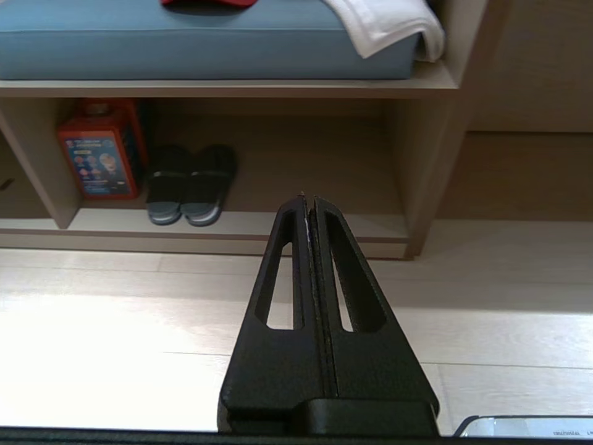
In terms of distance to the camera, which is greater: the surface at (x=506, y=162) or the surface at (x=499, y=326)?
the surface at (x=506, y=162)
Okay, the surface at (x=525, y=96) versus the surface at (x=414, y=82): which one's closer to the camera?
The surface at (x=414, y=82) is in front.
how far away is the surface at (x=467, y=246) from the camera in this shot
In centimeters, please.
Its depth is about 97.7 cm.
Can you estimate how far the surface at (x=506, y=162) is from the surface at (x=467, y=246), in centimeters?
Roughly 36.3 cm.
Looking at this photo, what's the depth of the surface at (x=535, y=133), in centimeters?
Roughly 127.2 cm from the viewpoint.
